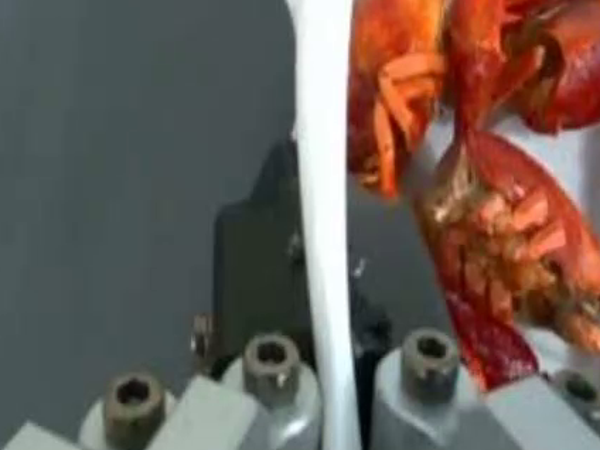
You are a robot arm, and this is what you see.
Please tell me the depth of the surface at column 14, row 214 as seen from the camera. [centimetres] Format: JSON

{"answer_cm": 17.3}

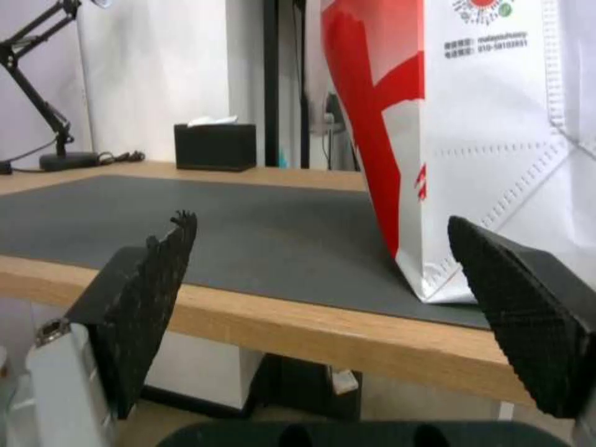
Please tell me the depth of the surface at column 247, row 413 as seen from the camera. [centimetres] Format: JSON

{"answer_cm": 116.5}

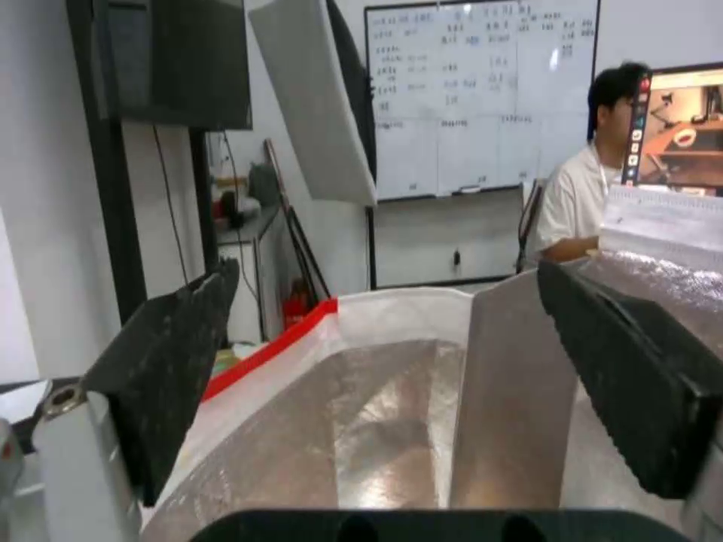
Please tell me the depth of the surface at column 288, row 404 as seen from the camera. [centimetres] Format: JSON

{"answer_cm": 23.3}

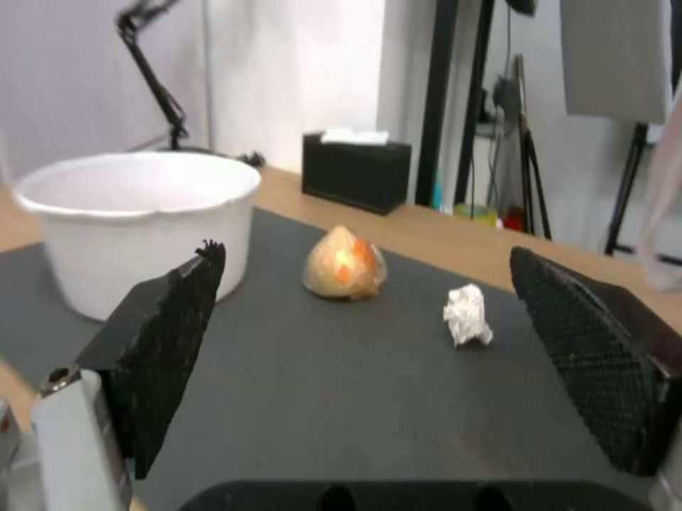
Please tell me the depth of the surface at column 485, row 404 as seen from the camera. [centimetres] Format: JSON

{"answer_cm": 29.0}

